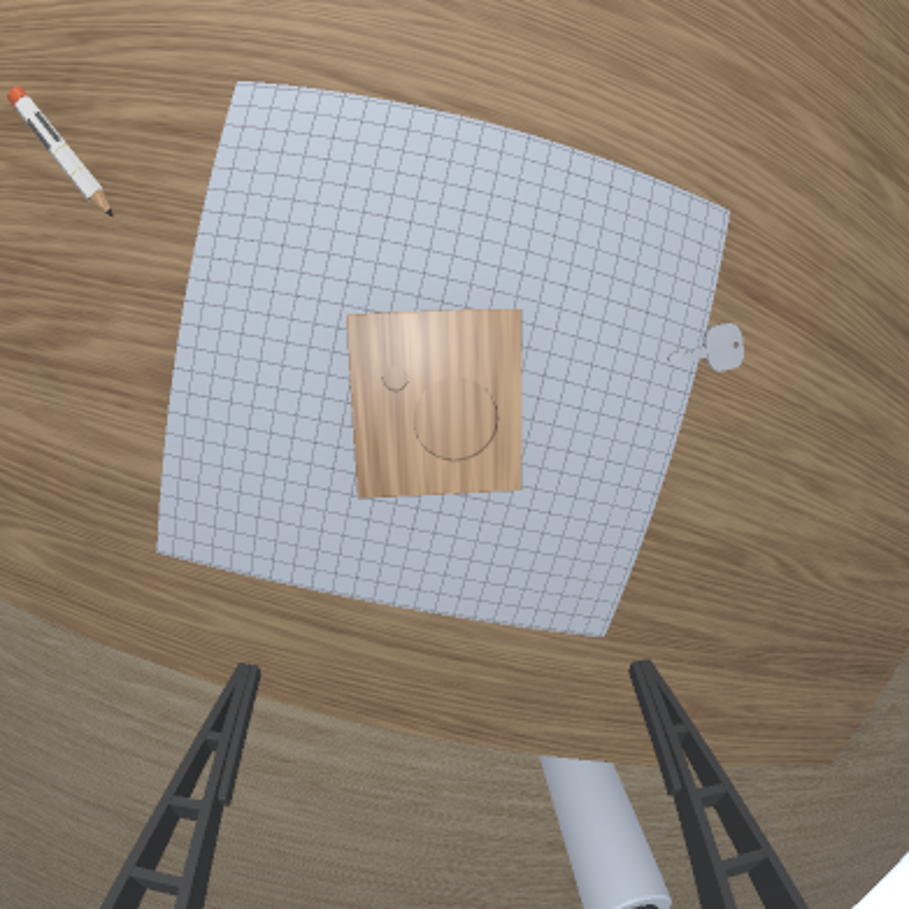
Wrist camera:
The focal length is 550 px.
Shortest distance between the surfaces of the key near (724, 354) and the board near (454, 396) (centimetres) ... 8.4
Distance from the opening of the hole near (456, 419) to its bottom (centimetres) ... 0.5
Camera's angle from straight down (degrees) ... 16
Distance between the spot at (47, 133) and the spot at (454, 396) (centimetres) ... 26.9
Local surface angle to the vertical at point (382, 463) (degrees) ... 90
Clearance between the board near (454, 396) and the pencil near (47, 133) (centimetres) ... 13.7
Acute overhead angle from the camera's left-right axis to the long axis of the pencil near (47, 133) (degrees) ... 51
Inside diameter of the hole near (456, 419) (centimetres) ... 4.2
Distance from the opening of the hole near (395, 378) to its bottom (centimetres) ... 0.6
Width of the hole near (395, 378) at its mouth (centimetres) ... 1.2
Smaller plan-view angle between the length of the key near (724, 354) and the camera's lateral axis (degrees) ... 13
